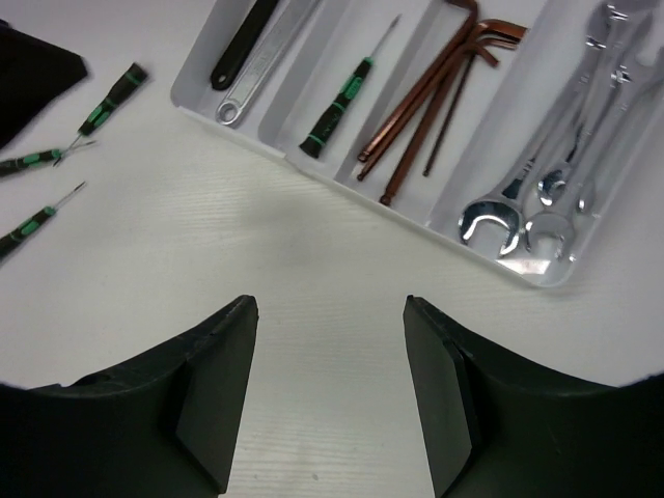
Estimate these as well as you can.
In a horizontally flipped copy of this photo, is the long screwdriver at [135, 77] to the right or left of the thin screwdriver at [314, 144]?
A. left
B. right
B.
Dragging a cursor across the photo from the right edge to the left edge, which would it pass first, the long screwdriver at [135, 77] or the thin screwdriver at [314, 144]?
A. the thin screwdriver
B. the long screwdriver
A.
